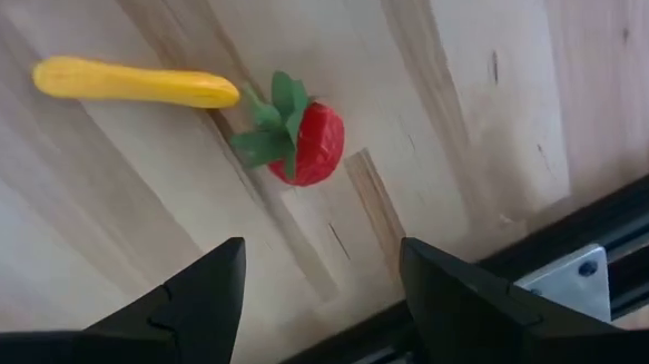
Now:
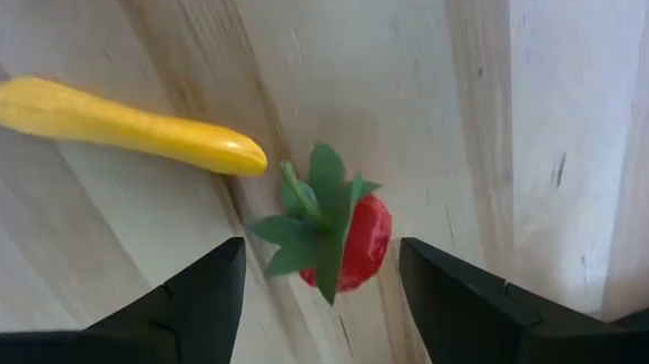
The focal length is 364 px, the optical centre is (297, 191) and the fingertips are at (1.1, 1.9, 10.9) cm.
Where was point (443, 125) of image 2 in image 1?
[379, 43]
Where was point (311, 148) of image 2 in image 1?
[270, 77]
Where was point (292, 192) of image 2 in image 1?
[258, 111]
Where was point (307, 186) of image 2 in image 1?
[271, 106]
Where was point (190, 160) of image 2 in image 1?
[181, 102]
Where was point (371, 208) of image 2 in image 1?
[320, 113]
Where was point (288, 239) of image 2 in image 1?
[260, 146]
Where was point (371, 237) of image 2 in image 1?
[322, 134]
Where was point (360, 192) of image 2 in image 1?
[307, 100]
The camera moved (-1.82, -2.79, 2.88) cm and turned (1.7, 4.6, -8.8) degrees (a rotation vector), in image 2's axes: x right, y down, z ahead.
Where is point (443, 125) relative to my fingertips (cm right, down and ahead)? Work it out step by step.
Same point in image 1: (379, 43)
Lens distortion: small
With the camera's turn undone = (379, 43) rotated by (-1.7, -4.6, 8.8) degrees = (368, 69)
Disparity in x = 368 - 443 = -75 px
Pixels from centre = 368 - 297 = 71 px
Depth = (focal length · move right - pixels from centre · move ahead) / disparity = (364 · (-1.82) - 71 · 2.88) / (-75) = (-662.48 - 204.48) / (-75) = -866.96 / (-75) = 11.6 cm
Right of the camera = (x - centre x) · depth / focal length = (443 - 297) · 11.6 / 364 = 4.7 cm
Down from the camera = (y - centre y) · depth / focal length = (125 - 191) · 11.6 / 364 = -2.1 cm
From the fingertips = (right, down, depth) - fingertips = (4.7, -2.1, 11.6) - (1.1, 1.9, 10.9) = (3.6, -4.0, 0.7) cm
Between the fingers? no
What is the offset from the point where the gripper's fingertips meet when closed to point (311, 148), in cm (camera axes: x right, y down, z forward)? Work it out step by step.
Same point in image 1: (270, 77)
Lens distortion: small
With the camera's turn undone = (270, 77) rotated by (-1.7, -4.6, 8.8) degrees = (258, 83)
Disparity in y = 83 - 148 = -65 px
Pixels from centre = 83 - 191 = -108 px
Depth = (focal length · move down - pixels from centre · move ahead) / disparity = (364 · (-2.79) - (-108) · 2.88) / (-65) = (-1015.56 - (-311.04)) / (-65) = -704.52 / (-65) = 10.8 cm
Right of the camera = (x - centre x) · depth / focal length = (311 - 297) · 10.8 / 364 = 0.4 cm
Down from the camera = (y - centre y) · depth / focal length = (148 - 191) · 10.8 / 364 = -1.3 cm
From the fingertips = (right, down, depth) - fingertips = (0.4, -1.3, 10.8) - (1.1, 1.9, 10.9) = (-0.7, -3.2, -0.1) cm
Between the fingers? no
